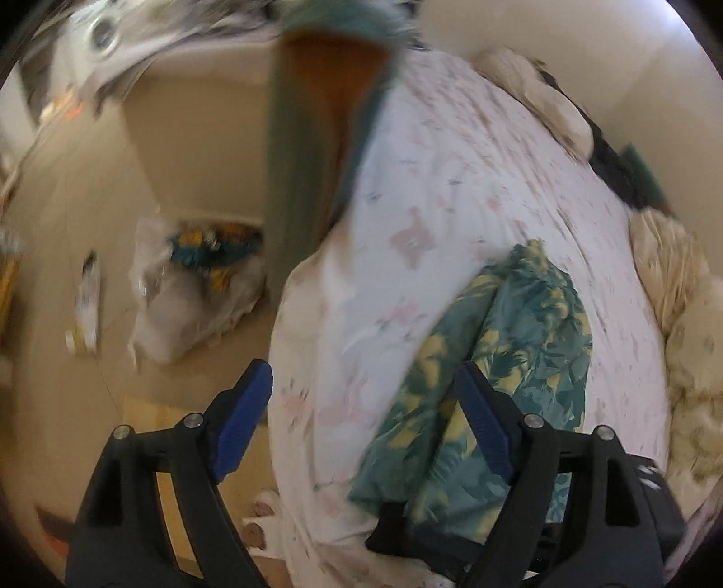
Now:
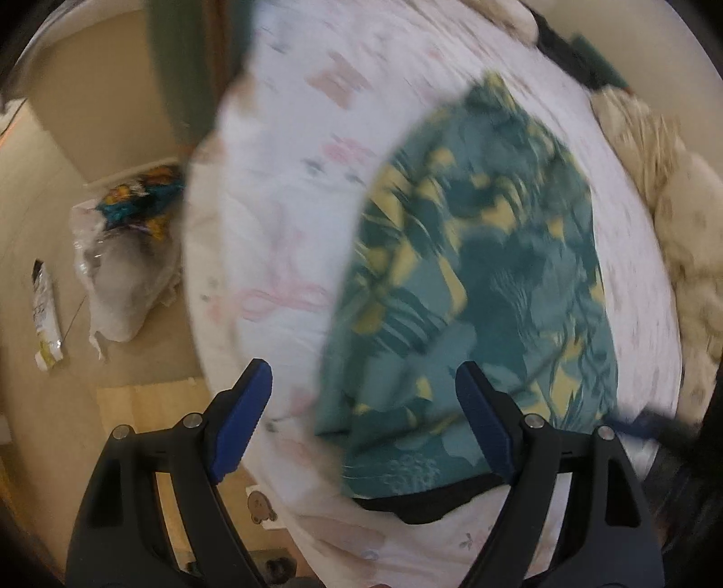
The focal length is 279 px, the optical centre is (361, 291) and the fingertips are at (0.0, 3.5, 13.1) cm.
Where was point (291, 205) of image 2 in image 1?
[363, 355]
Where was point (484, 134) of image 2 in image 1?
[514, 302]
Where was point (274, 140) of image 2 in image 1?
[359, 301]
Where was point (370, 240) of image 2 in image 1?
[410, 387]
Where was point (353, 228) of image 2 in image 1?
[401, 377]
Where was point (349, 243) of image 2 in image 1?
[397, 387]
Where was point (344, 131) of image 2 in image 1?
[409, 292]
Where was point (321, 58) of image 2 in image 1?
[403, 213]
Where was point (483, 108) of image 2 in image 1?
[518, 277]
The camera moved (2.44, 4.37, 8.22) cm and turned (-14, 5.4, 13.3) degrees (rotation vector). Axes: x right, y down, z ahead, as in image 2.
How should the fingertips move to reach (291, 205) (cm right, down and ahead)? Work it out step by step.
In image 1: (363, 355)
Lens distortion: too large to triangulate
Depth ≈ 14.0 cm
Right of the camera ≈ -3.8 cm
Down from the camera ≈ -4.6 cm
From the fingertips = (right, down, depth) - fingertips = (-3.8, -4.6, 14.0) - (0.0, 3.5, 13.1) = (-3.8, -8.1, 0.9) cm
Is that point where the fingertips would close? no
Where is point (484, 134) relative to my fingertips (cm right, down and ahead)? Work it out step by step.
In image 1: (514, 302)
Lens distortion: too large to triangulate
Depth ≈ 20.6 cm
Right of the camera ≈ 11.1 cm
Down from the camera ≈ -14.3 cm
From the fingertips = (right, down, depth) - fingertips = (11.1, -14.3, 20.6) - (0.0, 3.5, 13.1) = (11.1, -17.8, 7.5) cm
Is that point where the fingertips would close? no
